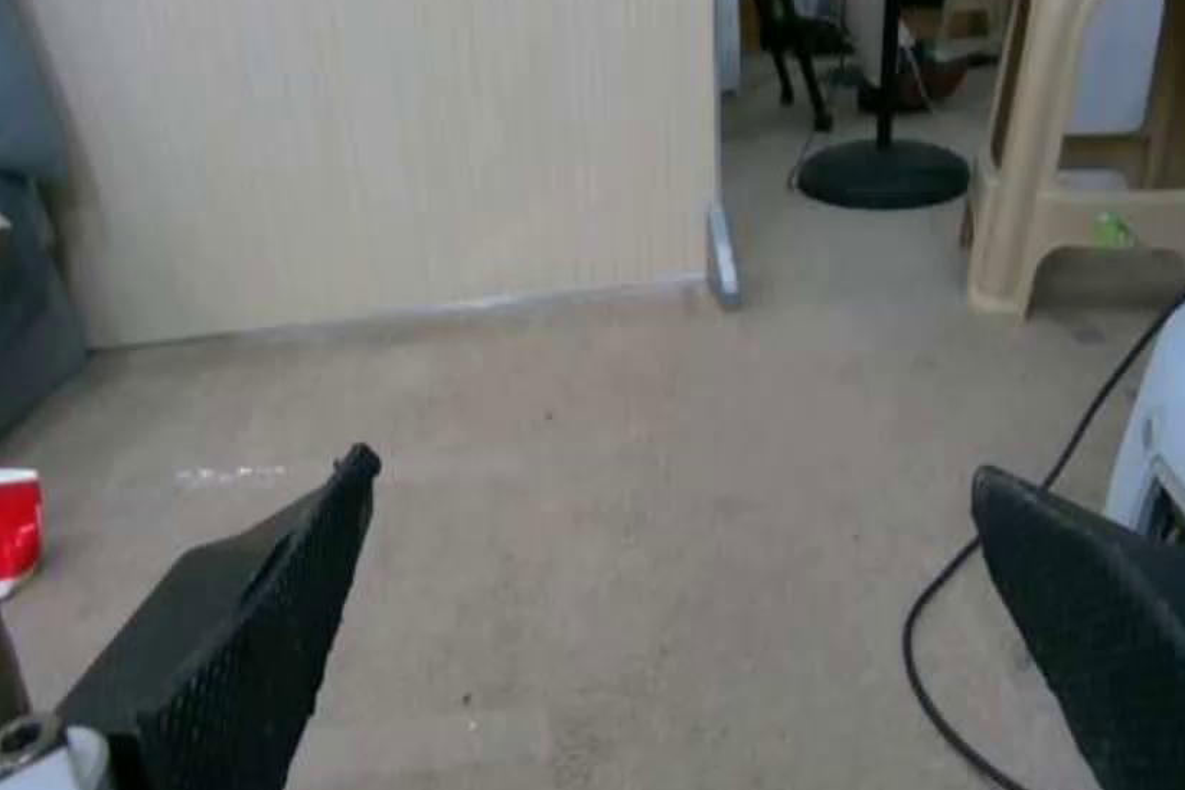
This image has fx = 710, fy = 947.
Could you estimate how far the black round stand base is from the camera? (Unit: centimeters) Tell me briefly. About 158.2 cm from the camera.
